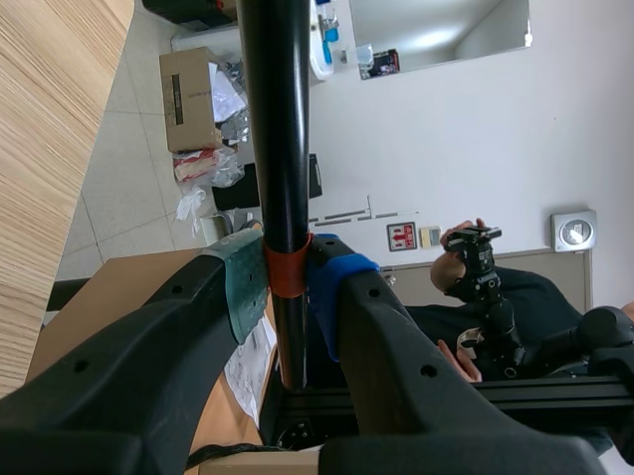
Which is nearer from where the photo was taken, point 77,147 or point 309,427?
point 77,147

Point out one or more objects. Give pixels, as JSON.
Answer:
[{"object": "black rod", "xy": [276, 118]}]

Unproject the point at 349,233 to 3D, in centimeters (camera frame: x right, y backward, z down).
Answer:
(19.5, -231.0, -2.7)

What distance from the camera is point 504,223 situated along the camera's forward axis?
2.144 m

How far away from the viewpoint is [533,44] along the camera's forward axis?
1921 mm

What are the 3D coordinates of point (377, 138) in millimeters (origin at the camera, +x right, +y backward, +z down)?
(335, -2139, -546)

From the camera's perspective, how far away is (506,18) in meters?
2.253

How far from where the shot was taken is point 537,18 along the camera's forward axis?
1.892m

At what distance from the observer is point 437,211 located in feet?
7.165

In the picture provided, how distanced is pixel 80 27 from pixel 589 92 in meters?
2.309

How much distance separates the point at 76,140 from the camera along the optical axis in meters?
0.361

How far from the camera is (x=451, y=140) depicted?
208.4cm

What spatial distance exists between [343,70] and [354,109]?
217mm

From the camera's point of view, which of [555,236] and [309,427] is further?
[555,236]

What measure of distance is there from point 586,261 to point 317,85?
178.3cm

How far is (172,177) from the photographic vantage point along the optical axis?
1795 millimetres

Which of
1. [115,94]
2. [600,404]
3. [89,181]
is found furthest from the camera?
[115,94]

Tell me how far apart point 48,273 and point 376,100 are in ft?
6.599
